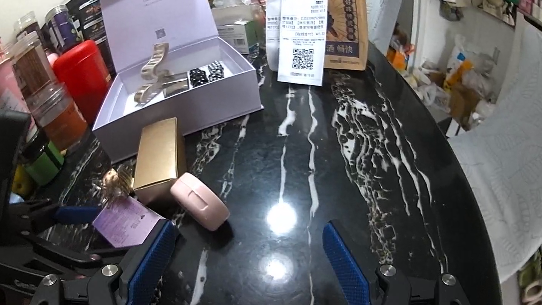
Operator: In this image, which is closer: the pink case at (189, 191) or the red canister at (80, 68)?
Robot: the pink case
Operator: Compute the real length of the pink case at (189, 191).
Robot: 4.8 cm
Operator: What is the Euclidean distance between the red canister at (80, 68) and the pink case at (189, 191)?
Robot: 34.6 cm
